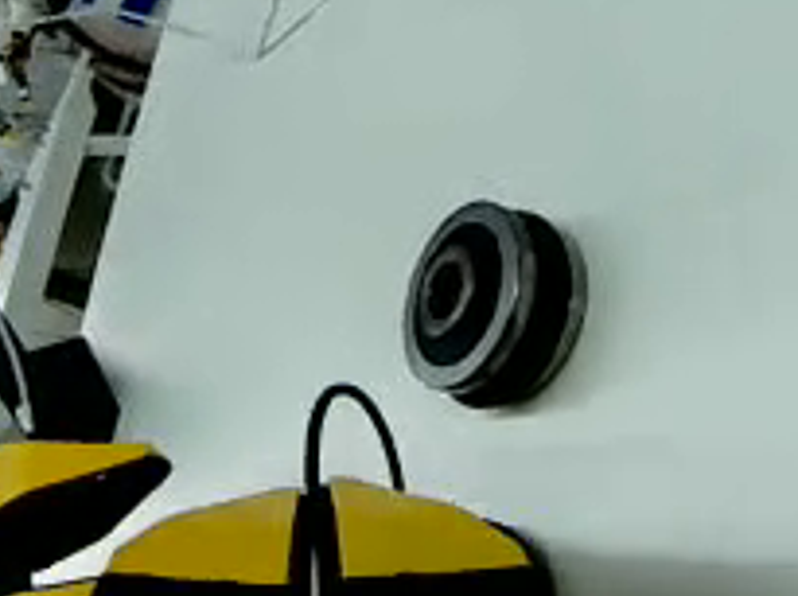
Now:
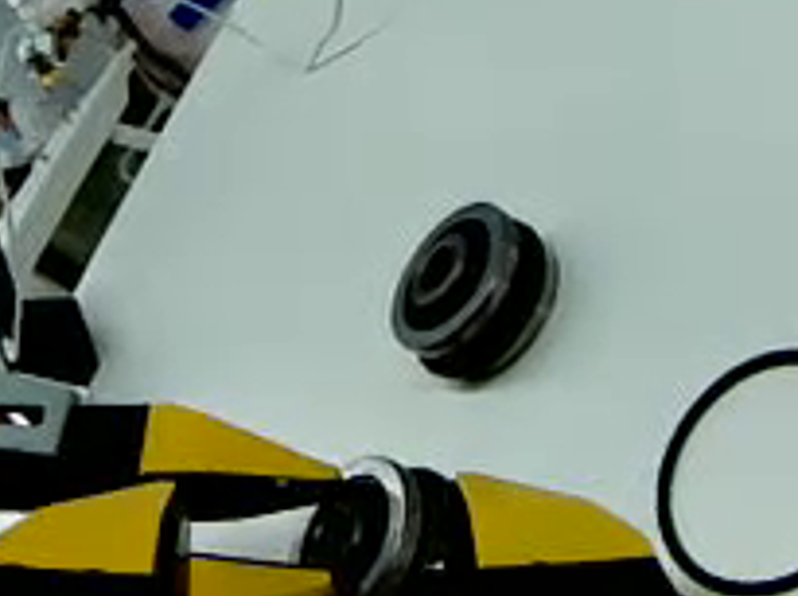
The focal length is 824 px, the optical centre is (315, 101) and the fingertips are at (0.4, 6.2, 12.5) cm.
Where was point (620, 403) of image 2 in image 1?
[682, 414]
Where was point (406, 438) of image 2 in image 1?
[452, 478]
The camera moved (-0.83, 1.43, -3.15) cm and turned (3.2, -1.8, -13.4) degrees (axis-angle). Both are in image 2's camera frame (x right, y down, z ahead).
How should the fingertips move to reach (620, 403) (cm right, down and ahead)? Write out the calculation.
Same point in image 1: (682, 414)
Lens distortion: too large to triangulate
Depth ≈ 14.8 cm
Right of the camera ≈ 6.1 cm
Down from the camera ≈ 6.0 cm
Offset = (right, down, depth) − fingertips = (6.1, 6.0, 14.8) − (0.4, 6.2, 12.5) = (5.7, -0.2, 2.3) cm
Between the fingers? no
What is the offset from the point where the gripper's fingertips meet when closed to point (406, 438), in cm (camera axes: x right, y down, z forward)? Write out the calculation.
Same point in image 1: (452, 478)
Lens distortion: too large to triangulate
Depth ≈ 20.0 cm
Right of the camera ≈ 2.4 cm
Down from the camera ≈ 8.7 cm
Offset = (right, down, depth) − fingertips = (2.4, 8.7, 20.0) − (0.4, 6.2, 12.5) = (2.0, 2.5, 7.5) cm
Between the fingers? no
